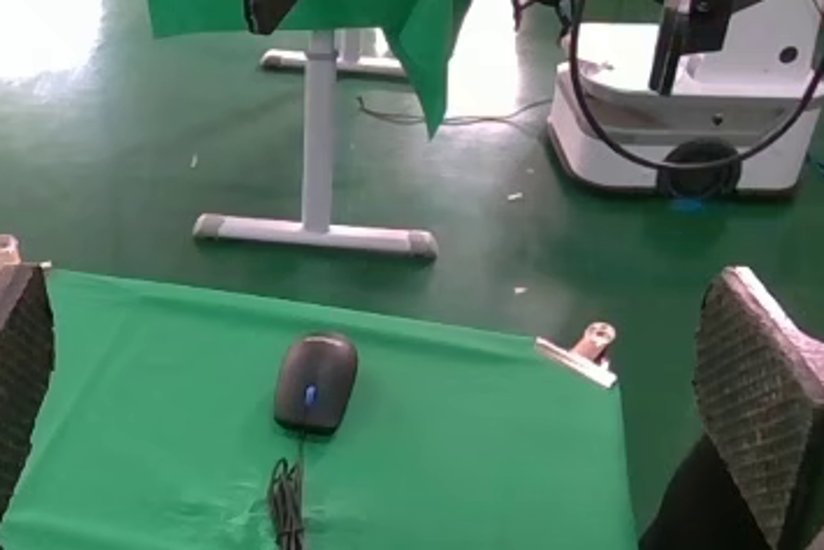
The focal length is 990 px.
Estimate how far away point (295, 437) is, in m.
0.791
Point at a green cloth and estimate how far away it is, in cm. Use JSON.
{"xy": [472, 537], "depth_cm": 72.0}
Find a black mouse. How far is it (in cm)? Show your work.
Location: (321, 360)
Opposite edges: (303, 433), (328, 332)
Apparent size = √((328 − 303)² + (433 − 332)²) = 104 px
Physical size ≈ 9.0 cm
Depth = focal length × physical size / apparent size = 990 × 9.0 / 104 = 85.7 cm
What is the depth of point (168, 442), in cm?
78.3
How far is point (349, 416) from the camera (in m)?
0.806
